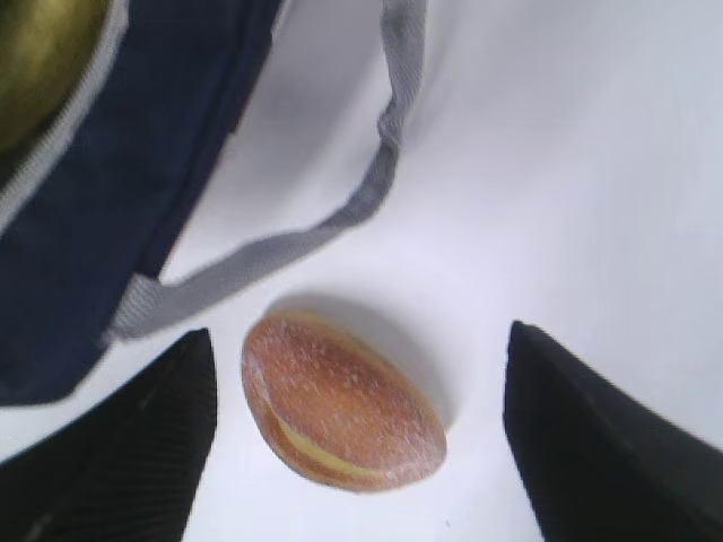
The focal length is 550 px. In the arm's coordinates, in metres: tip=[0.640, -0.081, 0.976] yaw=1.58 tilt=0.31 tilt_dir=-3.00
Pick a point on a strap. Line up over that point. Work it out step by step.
Strap: pixel (154, 305)
Spot straight below the gripper: (366, 256)
Error right in the picture ≈ -0.051 m
Error up in the picture ≈ 0.009 m, after correcting for the viewing angle (in raw pixels, the point is below the landing spot)
Picture right, in the arm's axes = (cos(yaw), sin(yaw)) = (cos(1.58), sin(1.58)) = (-0.009, 1.000)
Picture up, in the arm's axes = (-sin(yaw), cos(yaw)) = (-1.000, -0.009)
Move = error right × picture right + error up × picture up = -0.051 × (-0.009, 1.000) + 0.009 × (-1.000, -0.009) = (-0.009, -0.051) m
New position = tip + move = (0.640, -0.081) + (-0.009, -0.051) = (0.631, -0.132) m
Length of the move = √((-0.009)² + (-0.051)²) = 0.052 m
Lined up before the move (within 0.02 m)? 0.052 ≥ 0.02, so no
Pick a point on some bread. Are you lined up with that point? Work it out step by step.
Bread: pixel (337, 412)
Spot straight below the gripper: (366, 256)
Error right in the picture ≈ -0.013 m
Error up in the picture ≈ -0.062 m
Picture right, in the arm's axes = (cos(yaw), sin(yaw)) = (cos(1.58), sin(1.58)) = (-0.009, 1.000)
Picture up, in the arm's axes = (-sin(yaw), cos(yaw)) = (-1.000, -0.009)
Move = error right × picture right + error up × picture up = -0.013 × (-0.009, 1.000) + (-0.062) × (-1.000, -0.009) = (0.062, -0.012) m
New position = tip + move = (0.640, -0.081) + (0.062, -0.012) = (0.702, -0.093) m
Length of the move = √(0.062² + (-0.012)²) = 0.063 m
Lined up (within 0.02 m)? 0.063 ≥ 0.02, so no
